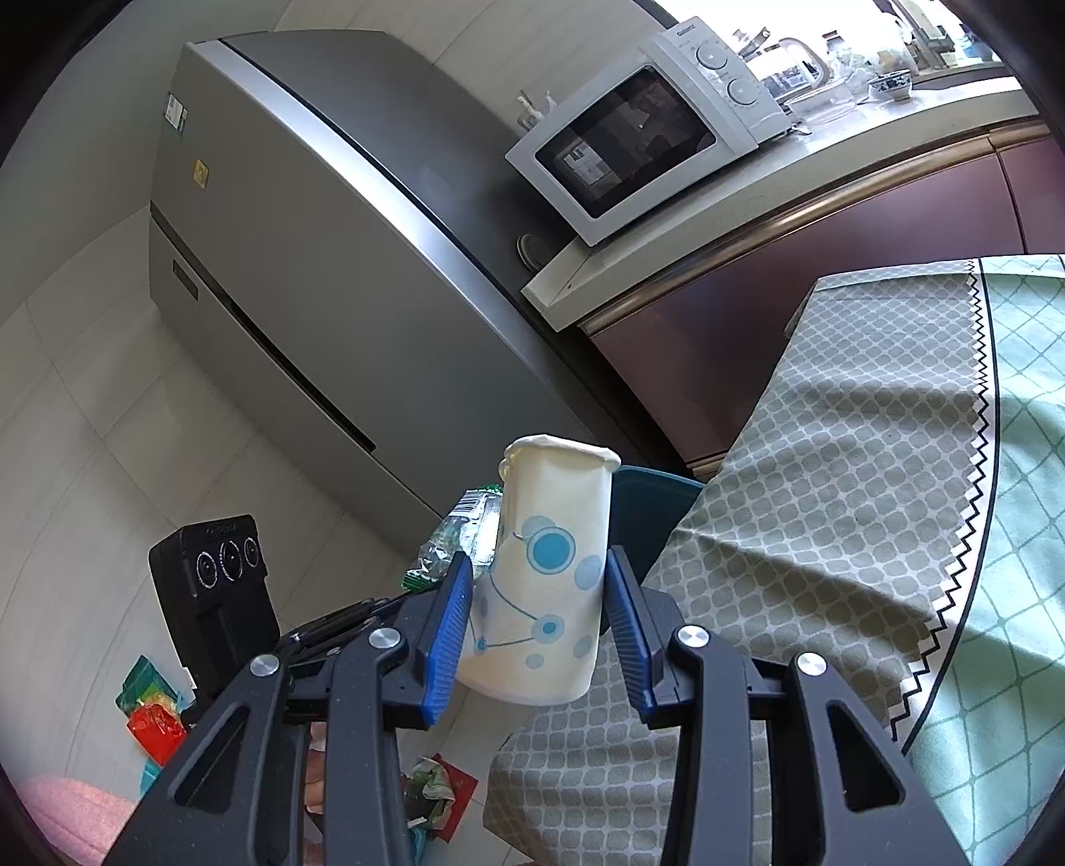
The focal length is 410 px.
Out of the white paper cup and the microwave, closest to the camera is the white paper cup.
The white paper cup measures 30mm across.
